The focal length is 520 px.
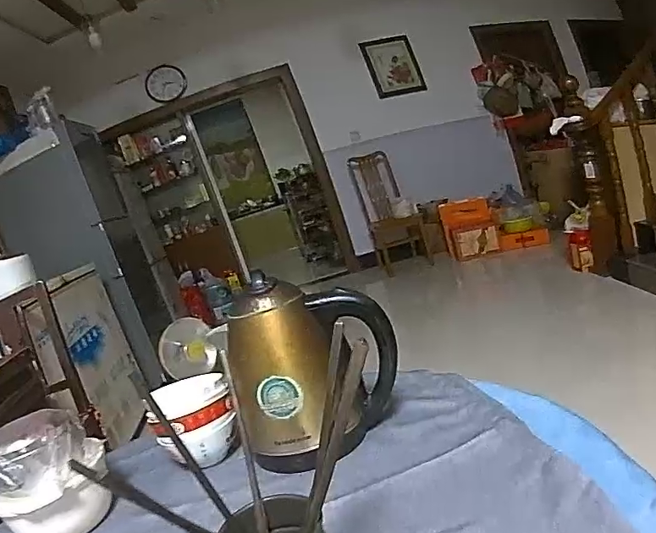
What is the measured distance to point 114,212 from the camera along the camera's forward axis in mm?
3196

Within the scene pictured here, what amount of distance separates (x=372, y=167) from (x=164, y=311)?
7.565 feet

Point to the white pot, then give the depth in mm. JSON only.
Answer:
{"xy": [54, 503], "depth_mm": 505}

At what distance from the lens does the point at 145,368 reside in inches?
114.10

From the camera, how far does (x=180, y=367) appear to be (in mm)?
2687

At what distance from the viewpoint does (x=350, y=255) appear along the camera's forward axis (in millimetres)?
4957

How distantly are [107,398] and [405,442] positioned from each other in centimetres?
198.9

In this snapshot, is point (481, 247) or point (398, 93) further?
point (398, 93)

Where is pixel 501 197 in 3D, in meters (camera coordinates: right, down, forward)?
(1.625, -0.720, 4.718)

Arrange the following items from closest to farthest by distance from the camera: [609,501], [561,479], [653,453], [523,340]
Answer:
[609,501] < [561,479] < [653,453] < [523,340]

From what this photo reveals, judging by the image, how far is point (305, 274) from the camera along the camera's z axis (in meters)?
5.111

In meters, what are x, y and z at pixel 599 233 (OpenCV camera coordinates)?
(1.731, -0.323, 3.029)

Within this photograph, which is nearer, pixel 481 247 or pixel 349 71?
pixel 481 247

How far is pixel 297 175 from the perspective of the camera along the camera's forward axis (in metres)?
5.146

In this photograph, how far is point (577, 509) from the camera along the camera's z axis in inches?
15.48

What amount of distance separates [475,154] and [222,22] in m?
2.610

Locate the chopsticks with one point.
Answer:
(257, 469)

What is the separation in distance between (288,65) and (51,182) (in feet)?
8.624

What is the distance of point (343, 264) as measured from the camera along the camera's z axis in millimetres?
5121
